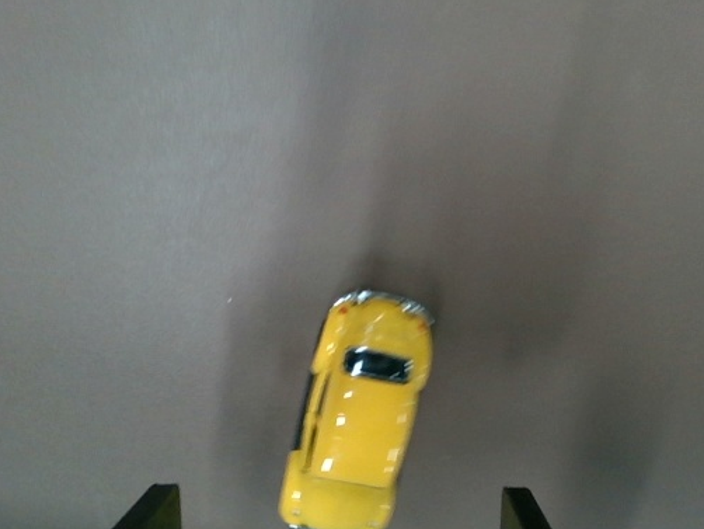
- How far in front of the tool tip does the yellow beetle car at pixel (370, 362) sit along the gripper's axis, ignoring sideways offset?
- 3.0 centimetres more.
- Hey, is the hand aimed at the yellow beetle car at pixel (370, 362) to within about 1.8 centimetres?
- No.
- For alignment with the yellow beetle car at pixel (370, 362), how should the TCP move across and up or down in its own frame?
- The gripper should go 0.8 centimetres right and 3.5 centimetres up.
